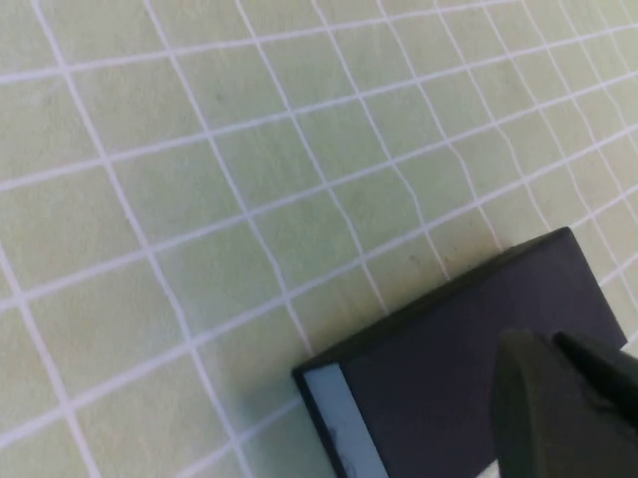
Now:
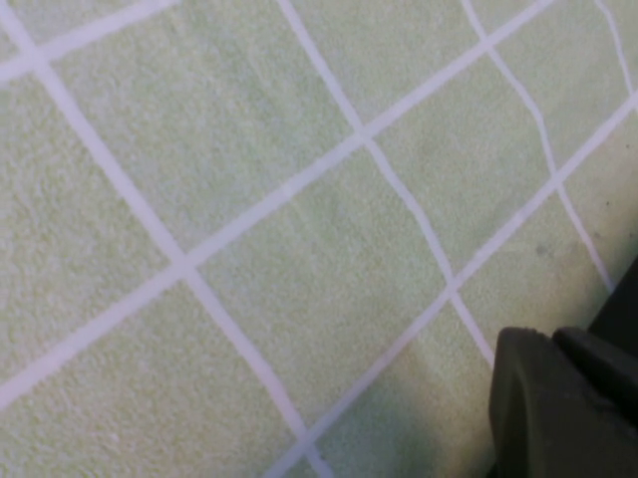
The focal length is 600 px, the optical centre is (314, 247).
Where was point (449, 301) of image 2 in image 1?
[359, 263]
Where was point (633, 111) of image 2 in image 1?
[475, 206]
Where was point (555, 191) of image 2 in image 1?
[423, 233]
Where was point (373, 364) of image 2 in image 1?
[319, 276]
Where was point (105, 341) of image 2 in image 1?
[216, 232]
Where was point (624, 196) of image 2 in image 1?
[465, 245]
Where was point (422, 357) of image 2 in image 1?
[343, 282]
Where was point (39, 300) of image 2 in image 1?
[197, 212]
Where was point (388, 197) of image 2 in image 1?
[334, 212]
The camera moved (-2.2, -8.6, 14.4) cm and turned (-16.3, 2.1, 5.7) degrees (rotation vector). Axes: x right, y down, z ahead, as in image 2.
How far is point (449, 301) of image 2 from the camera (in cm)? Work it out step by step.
In image 1: (359, 263)
Lens distortion: small
Without the rotation = (359, 263) rotated by (16.3, -2.1, -5.7) degrees = (331, 86)
Parallax in y = 86 - 301 = -215 px
Pixels from centre = 86 - 247 = -161 px
Depth = (focal length · move down - pixels from centre · move ahead) / parallax = (600 · (-8.6) - (-161) · 14.4) / (-215) = (-5160 - (-2318.4)) / (-215) = -2841.6 / (-215) = 13.2 cm
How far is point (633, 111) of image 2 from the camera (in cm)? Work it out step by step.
In image 1: (475, 206)
Lens distortion: small
Without the rotation = (475, 206) rotated by (16.3, -2.1, -5.7) degrees = (447, 11)
Parallax in x = 447 - 633 = -186 px
Pixels from centre = 447 - 314 = 133 px
Depth = (focal length · move right - pixels from centre · move ahead) / parallax = (600 · (-2.2) - 133 · 14.4) / (-186) = (-1320 - 1915.2) / (-186) = -3235.2 / (-186) = 17.4 cm
